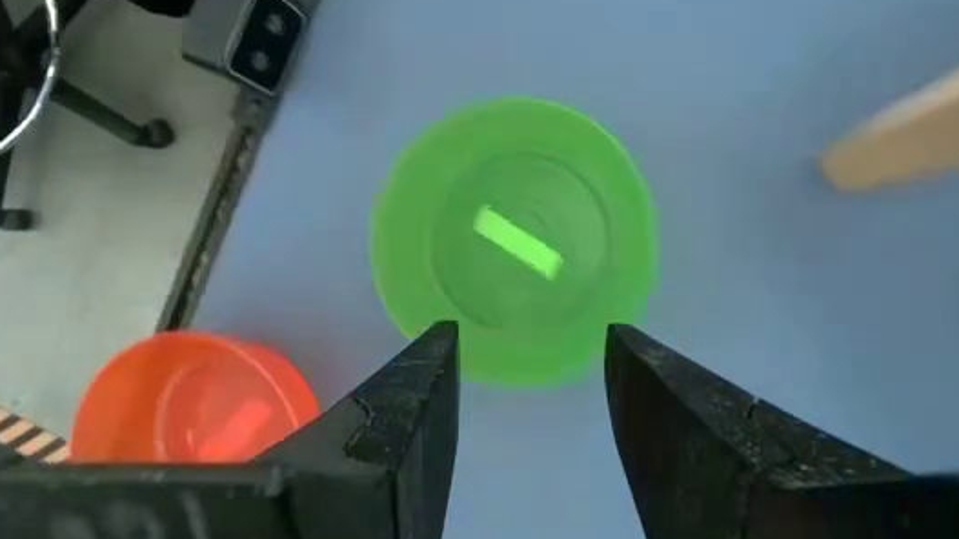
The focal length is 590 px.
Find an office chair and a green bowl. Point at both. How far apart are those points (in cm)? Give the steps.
Office chair: pixel (0, 81), depth ≈ 113.8 cm
Green bowl: pixel (515, 328), depth ≈ 27.3 cm
Difference across the image ≈ 101.3 cm
Depth difference = 113.8 - 27.3 = 86.5 cm
Total distance = √(difference across the image² + depth difference²) = √(101.3² + 86.5²) = 133.2 cm
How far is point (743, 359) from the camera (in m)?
0.266
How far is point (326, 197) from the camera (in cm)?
30.7
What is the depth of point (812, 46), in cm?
26.8
